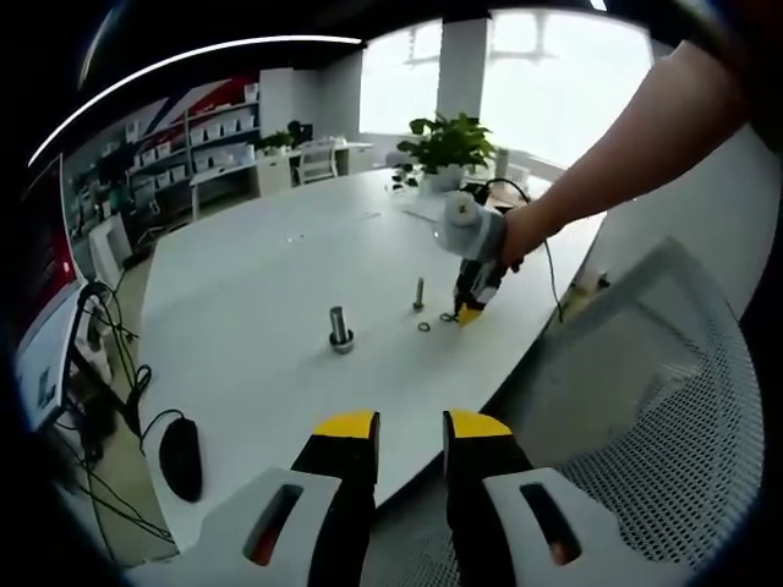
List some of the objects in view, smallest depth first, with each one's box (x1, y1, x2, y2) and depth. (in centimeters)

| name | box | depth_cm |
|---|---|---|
| large metal bolt | [329, 306, 354, 355] | 34.1 |
| white desk | [139, 170, 603, 549] | 39.2 |
| green potted plant | [394, 113, 497, 191] | 92.8 |
| white desk | [190, 160, 257, 223] | 213.9 |
| white office chair | [256, 157, 292, 197] | 261.1 |
| green potted plant | [257, 131, 292, 155] | 279.8 |
| white office chair | [299, 141, 338, 185] | 290.2 |

